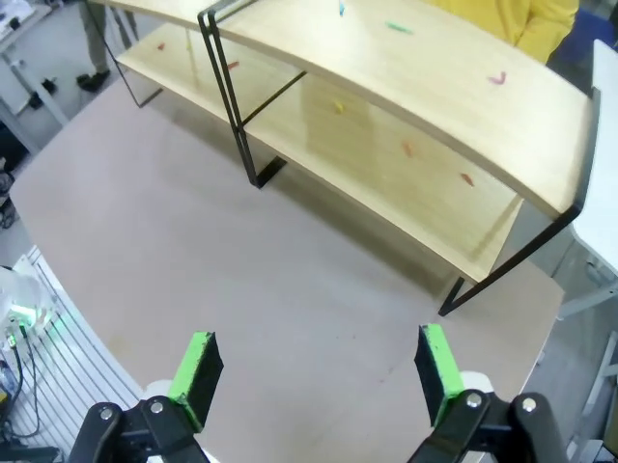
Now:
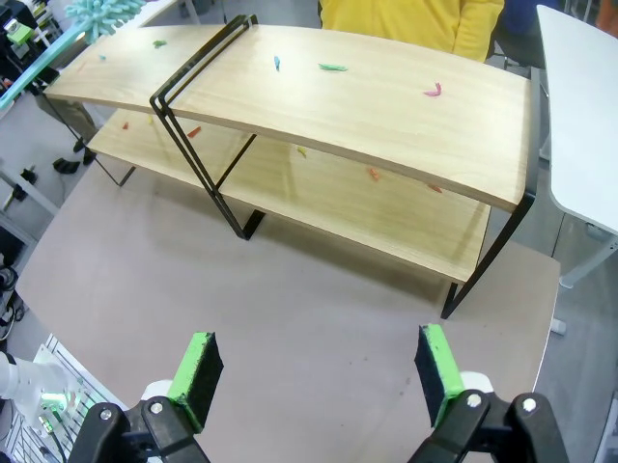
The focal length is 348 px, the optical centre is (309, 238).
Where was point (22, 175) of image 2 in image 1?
[43, 84]
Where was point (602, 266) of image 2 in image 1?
[591, 309]
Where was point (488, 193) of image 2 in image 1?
[535, 193]
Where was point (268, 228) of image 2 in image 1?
[283, 181]
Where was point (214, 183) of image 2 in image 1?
[241, 120]
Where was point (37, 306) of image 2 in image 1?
[27, 213]
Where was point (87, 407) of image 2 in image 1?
[55, 326]
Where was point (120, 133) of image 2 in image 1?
[153, 53]
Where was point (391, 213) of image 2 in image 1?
[418, 193]
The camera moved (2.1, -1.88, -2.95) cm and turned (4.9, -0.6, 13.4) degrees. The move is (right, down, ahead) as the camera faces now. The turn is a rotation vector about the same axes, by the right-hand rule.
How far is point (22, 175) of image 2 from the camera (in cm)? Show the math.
Same point in image 1: (43, 84)
Lens distortion: too large to triangulate
Depth by eye ≈ 220.3 cm
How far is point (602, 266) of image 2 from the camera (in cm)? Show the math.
Same point in image 1: (591, 309)
Lens distortion: too large to triangulate
Depth by eye ≈ 126.2 cm
